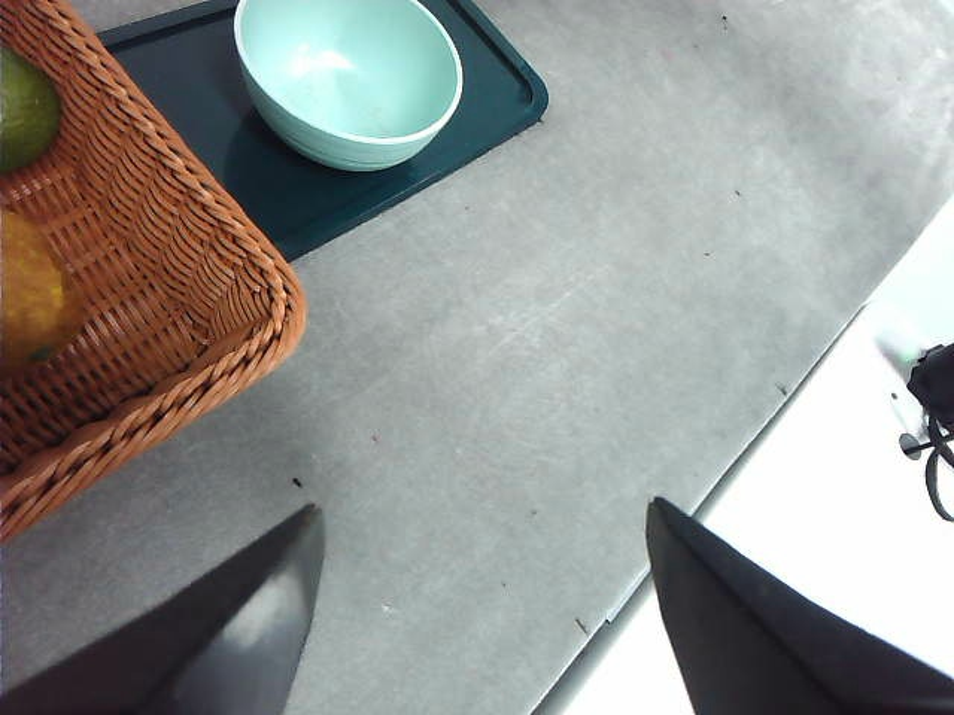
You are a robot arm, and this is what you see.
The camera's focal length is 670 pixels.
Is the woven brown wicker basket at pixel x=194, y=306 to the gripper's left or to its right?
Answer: left
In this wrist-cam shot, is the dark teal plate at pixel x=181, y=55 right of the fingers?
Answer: no
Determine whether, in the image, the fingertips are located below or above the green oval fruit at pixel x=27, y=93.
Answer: below
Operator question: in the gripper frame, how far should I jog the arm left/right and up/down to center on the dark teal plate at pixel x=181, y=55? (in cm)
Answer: 17.6 left and 9.7 up
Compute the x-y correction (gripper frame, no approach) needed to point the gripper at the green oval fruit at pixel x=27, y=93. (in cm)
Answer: 19.7 left and 7.6 up
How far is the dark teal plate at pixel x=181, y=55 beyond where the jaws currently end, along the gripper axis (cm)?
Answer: 31.8
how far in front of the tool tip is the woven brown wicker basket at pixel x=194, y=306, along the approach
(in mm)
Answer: 201
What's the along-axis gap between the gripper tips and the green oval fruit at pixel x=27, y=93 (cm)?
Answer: 20.4
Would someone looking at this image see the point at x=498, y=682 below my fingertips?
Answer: yes
